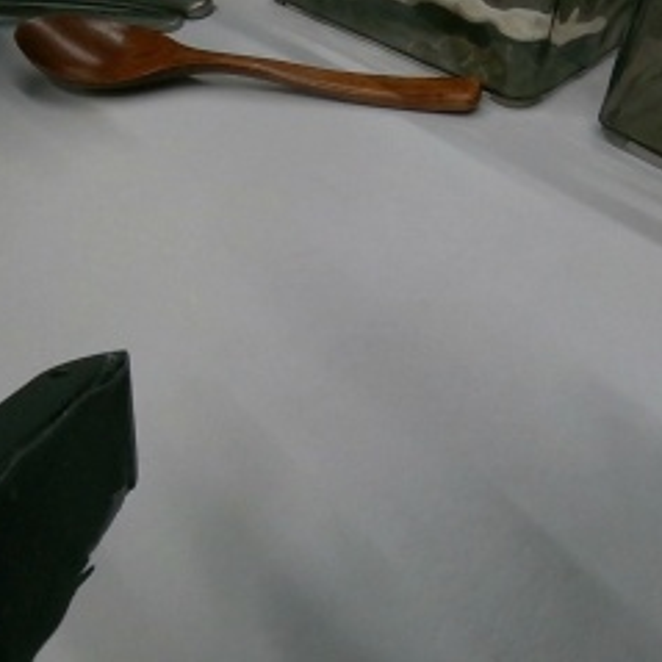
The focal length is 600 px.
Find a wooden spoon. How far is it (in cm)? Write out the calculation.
Position in the image: (95, 54)
Edge pixels: (16, 43), (475, 104)
Apparent size = √((475 − 16)² + (104 − 43)²) = 463 px
True size ≈ 17.7 cm
Depth = focal length × true size ÷ apparent size = 600 × 17.7 ÷ 463 = 22.9 cm
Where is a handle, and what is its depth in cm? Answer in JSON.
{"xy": [441, 95], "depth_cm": 20.9}
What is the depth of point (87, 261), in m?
0.177
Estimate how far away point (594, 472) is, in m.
0.127
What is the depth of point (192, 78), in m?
0.239
